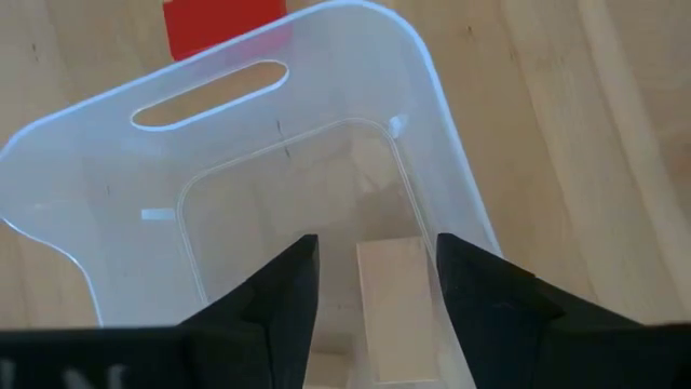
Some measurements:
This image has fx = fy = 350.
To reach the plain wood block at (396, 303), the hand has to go right.
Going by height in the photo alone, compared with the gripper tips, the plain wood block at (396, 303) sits lower.
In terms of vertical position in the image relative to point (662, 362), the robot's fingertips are further up.
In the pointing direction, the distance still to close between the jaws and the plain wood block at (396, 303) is 3.2 centimeters.
